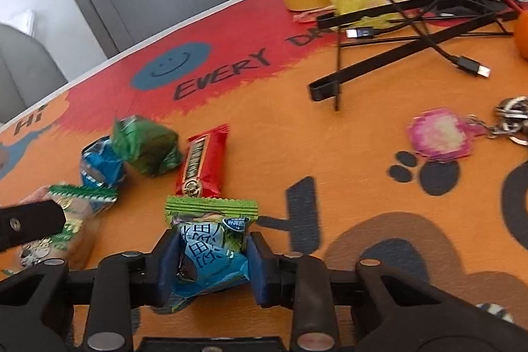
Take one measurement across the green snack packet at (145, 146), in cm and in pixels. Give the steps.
True span ≈ 3.2 cm
Opposite edges: (136, 168), (156, 123)
Span in pixels = sqrt((156 - 136)^2 + (168 - 123)^2) = 49 px
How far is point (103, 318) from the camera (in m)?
0.06
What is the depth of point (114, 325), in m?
0.06
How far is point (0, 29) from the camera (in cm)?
80.9
